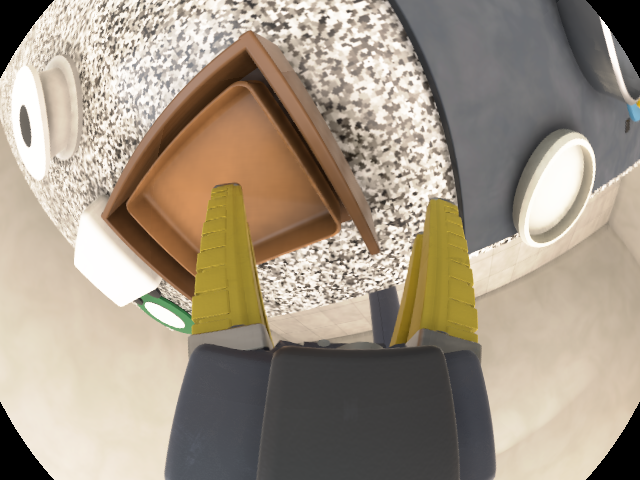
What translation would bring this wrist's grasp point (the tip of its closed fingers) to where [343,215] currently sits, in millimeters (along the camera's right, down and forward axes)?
(11, -4, 49)

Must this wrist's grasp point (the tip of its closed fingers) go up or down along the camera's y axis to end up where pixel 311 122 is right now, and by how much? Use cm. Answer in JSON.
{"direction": "up", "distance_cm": 4.0}

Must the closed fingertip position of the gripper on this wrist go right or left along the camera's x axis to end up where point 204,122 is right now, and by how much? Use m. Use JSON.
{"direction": "left", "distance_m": 0.099}

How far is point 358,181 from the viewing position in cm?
17.7

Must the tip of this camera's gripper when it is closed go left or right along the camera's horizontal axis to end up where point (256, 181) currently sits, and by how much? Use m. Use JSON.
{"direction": "left", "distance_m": 0.064}

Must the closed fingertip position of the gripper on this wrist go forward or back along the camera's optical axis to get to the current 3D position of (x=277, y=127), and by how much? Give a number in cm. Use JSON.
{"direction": "back", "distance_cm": 3.2}

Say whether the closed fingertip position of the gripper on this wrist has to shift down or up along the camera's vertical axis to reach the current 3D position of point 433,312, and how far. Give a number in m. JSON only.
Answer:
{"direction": "down", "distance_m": 0.043}

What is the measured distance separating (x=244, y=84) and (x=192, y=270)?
19.9 cm

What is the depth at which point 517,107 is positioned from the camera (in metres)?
0.099

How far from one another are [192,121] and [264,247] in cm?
13.2

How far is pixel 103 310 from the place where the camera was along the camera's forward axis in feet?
2.510

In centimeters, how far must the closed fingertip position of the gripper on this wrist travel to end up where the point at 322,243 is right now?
8.4

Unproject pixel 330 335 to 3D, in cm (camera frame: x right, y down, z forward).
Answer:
(11.3, 102.5, 216.3)

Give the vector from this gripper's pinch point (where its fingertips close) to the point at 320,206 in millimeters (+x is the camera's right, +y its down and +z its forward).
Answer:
(-10, -11, 40)

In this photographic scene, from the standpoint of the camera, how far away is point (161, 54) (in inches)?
3.74

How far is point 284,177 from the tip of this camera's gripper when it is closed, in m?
0.056

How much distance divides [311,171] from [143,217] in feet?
0.599

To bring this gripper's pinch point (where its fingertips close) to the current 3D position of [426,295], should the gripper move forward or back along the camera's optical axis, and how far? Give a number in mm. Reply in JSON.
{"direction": "back", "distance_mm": 74}

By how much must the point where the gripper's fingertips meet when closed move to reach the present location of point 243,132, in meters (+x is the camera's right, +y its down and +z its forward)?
(-0.068, -0.063, -0.003)

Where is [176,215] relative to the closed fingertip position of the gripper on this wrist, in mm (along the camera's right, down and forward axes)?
(-165, -8, 51)
